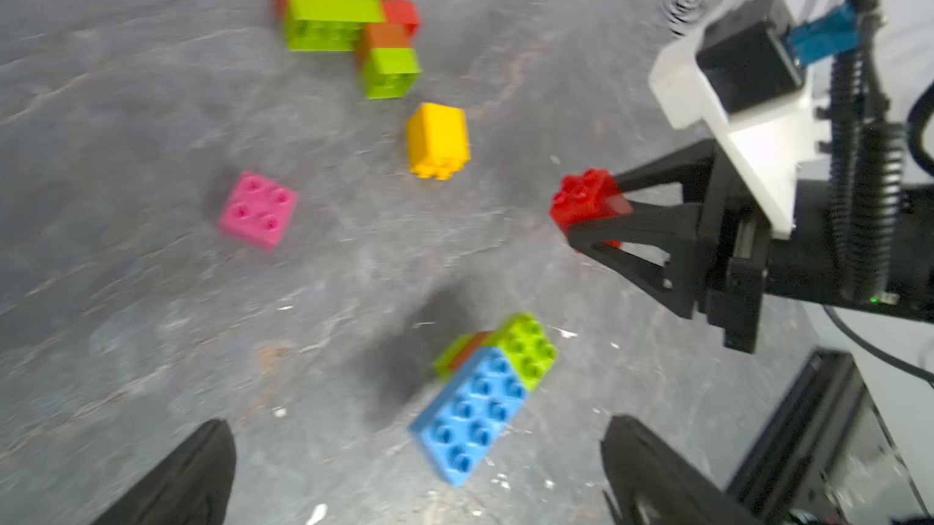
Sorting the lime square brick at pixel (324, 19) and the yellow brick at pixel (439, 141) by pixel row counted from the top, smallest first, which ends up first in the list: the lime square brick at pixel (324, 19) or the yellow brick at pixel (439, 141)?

The lime square brick.

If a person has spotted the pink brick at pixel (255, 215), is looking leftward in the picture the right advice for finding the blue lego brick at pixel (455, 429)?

No.

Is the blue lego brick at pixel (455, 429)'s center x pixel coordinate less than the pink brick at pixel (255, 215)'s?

No.

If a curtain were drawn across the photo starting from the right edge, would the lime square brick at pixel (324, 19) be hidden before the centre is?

No.

